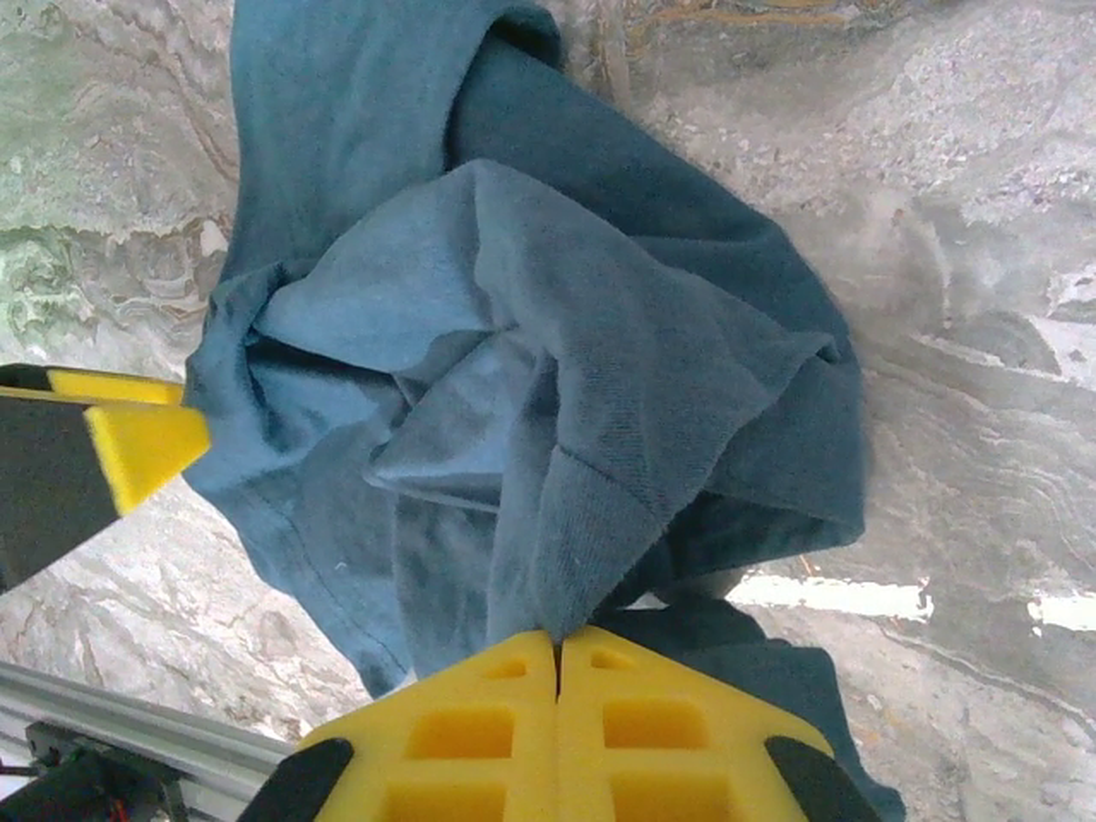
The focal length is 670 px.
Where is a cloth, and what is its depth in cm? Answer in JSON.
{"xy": [576, 307], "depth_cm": 12.6}
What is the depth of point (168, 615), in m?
0.430
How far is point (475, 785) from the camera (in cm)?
5.8
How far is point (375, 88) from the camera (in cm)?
25.0
